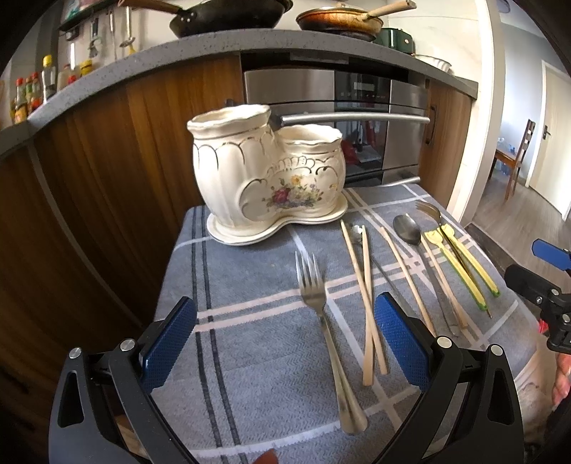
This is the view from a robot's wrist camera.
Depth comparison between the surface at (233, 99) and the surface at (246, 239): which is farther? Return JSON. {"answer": "surface at (233, 99)"}
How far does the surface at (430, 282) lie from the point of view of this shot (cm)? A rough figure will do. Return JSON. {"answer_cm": 20}
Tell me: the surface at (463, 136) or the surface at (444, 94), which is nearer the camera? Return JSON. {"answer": "surface at (444, 94)"}
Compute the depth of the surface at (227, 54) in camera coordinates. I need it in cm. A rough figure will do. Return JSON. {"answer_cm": 28}
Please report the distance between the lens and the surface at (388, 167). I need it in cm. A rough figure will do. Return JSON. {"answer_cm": 61}
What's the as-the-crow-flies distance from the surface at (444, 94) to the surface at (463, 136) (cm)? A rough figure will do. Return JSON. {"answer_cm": 32}
